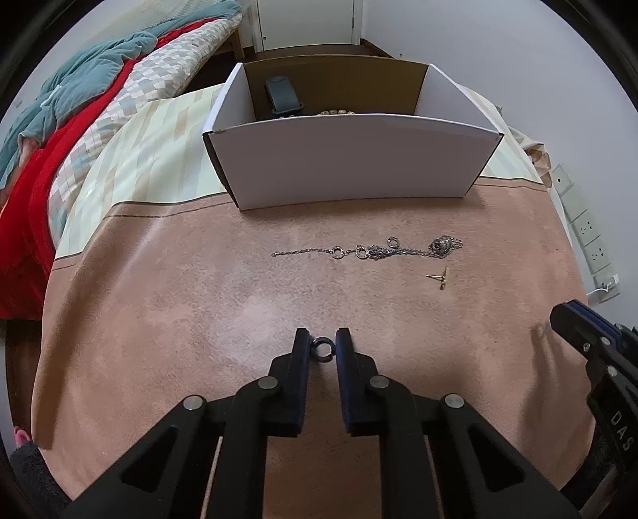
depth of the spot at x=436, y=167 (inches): 5.5
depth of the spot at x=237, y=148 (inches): 4.4
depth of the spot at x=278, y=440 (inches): 4.3
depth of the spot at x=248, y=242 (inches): 6.1
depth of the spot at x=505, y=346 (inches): 4.9
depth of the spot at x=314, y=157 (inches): 5.0
